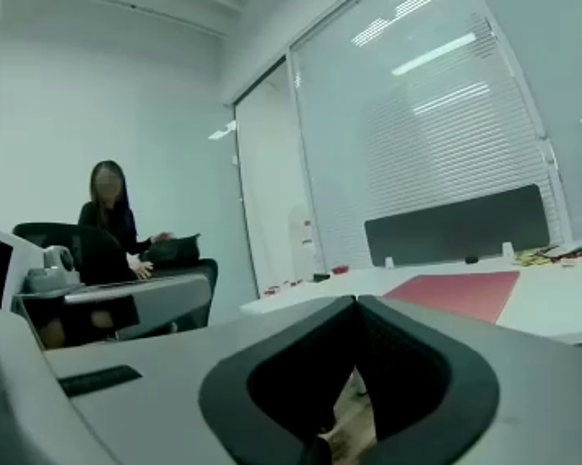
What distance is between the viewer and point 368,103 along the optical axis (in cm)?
115.0

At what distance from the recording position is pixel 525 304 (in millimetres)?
393

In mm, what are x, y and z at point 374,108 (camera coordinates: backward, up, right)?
(-1123, 648, 420)

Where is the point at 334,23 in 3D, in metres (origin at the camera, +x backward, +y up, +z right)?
(-1.274, 1.398, 0.211)

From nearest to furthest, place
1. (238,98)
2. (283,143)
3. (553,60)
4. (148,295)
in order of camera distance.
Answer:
(148,295) < (553,60) < (283,143) < (238,98)

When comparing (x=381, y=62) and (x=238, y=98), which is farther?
(x=238, y=98)

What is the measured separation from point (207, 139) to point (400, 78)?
1.85 metres

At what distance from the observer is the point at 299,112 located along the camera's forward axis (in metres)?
1.59

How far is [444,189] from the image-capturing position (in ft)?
2.96

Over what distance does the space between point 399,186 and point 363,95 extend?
22.32 inches

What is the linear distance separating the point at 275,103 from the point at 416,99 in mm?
1431

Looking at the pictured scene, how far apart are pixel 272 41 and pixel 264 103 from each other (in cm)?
57.4

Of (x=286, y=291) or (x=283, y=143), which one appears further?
(x=283, y=143)

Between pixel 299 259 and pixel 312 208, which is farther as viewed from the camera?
pixel 299 259

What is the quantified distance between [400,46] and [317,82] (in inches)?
24.91

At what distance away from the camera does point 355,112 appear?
122.8cm

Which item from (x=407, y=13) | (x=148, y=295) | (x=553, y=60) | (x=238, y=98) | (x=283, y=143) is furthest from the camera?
(x=238, y=98)

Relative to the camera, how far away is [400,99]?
3.267 ft

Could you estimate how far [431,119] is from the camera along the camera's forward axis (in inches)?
35.12

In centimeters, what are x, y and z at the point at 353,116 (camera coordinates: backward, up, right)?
(-123.8, 64.5, 33.0)

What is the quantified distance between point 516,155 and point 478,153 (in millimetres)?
154

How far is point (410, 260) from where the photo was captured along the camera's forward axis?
3.455 ft

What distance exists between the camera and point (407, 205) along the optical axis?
105.7 cm
